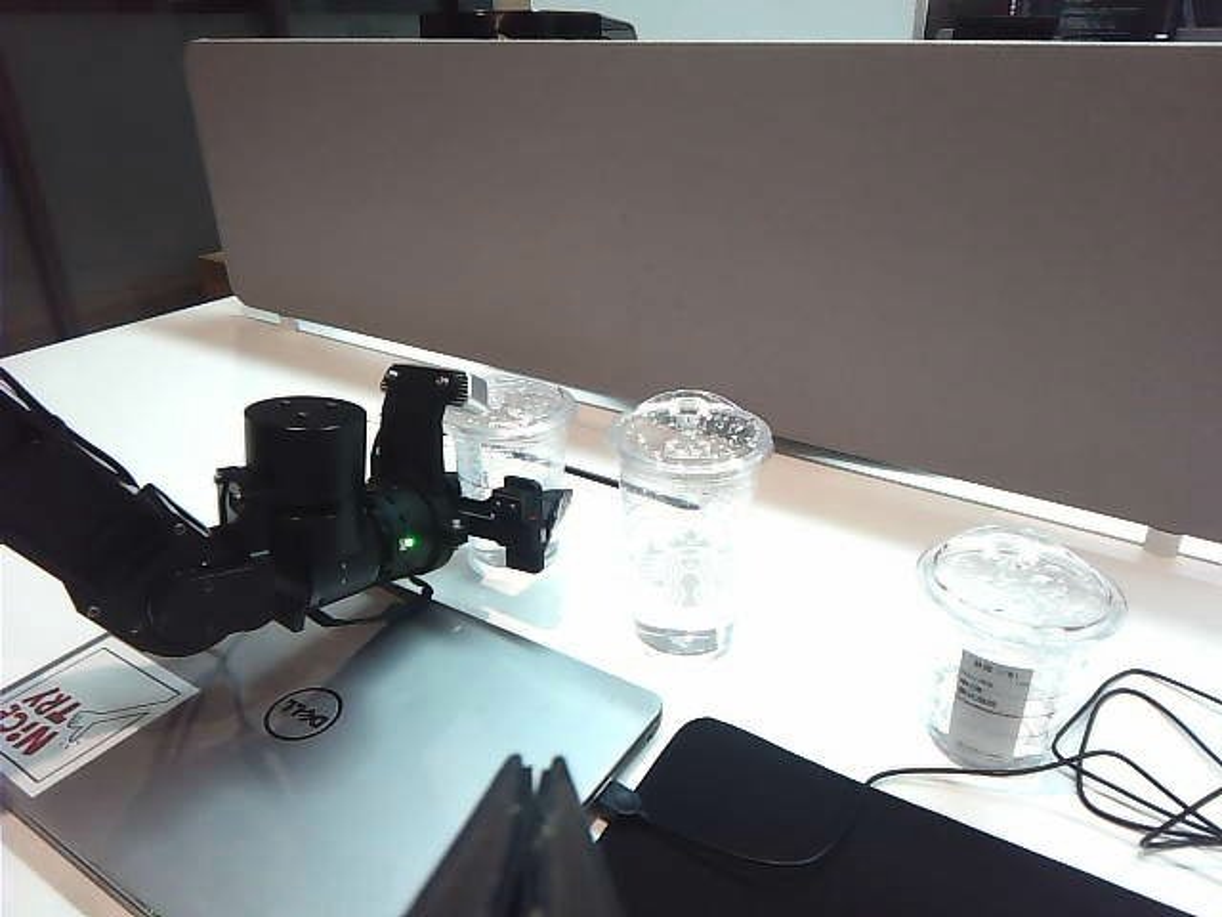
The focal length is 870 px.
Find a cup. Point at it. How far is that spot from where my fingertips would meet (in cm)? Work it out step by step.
Where the fingertips would meet: pixel (540, 794), depth ~ 9.6 cm
Cup: pixel (690, 447), depth ~ 48.5 cm
Ahead = object depth - fingertip depth = 48.5 - 9.6 = 38.9 cm
Right of the fingertips ~ 4.7 cm
Down from the fingertips ~ -4.1 cm
Total distance = sqrt(ahead**2 + right**2 + down**2) = sqrt(38.9**2 + 4.7**2 + (-4.1)**2) = 39.4 cm
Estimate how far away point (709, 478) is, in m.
0.472
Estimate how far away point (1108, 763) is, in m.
0.464
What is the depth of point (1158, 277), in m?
0.584
